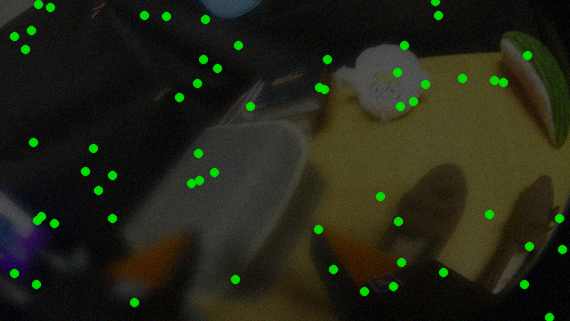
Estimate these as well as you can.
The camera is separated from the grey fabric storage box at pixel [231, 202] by 23.2 centimeters.
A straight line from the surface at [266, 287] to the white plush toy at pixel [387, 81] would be 46.6 centimeters long.
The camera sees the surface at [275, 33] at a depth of 68.7 centimeters.
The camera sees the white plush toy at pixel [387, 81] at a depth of 38.5 centimeters.
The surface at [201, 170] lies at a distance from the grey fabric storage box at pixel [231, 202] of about 10.1 centimeters.
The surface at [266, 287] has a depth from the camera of 29.4 centimeters.
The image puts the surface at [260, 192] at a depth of 24.3 centimeters.
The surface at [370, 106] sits 42.6 centimeters from the camera.
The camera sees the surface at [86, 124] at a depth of 70.1 centimeters.
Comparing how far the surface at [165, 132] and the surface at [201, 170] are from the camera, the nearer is the surface at [201, 170].
